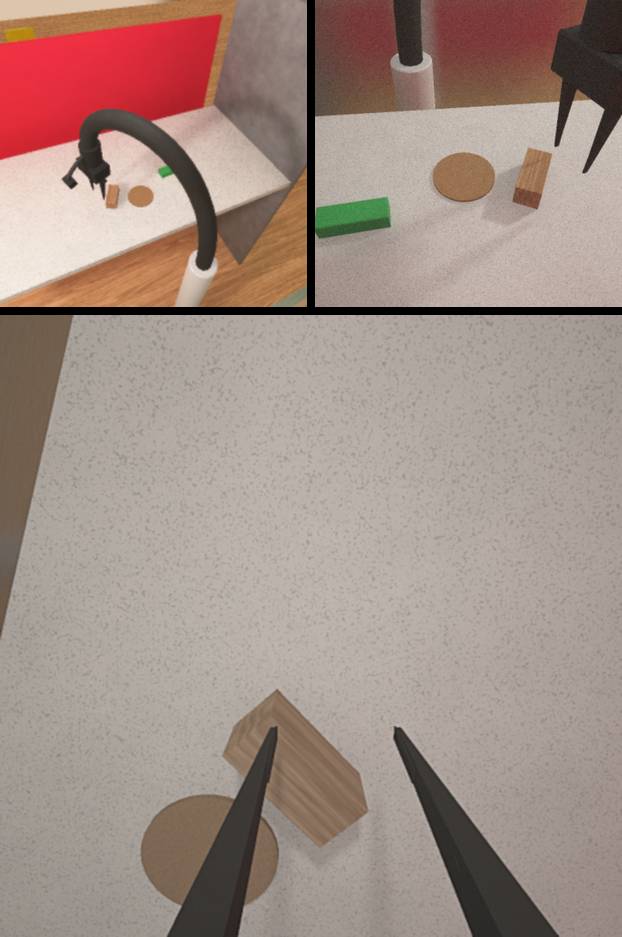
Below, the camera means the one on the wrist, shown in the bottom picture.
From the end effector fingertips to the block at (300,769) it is 4 centimetres.
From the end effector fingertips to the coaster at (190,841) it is 16 centimetres.
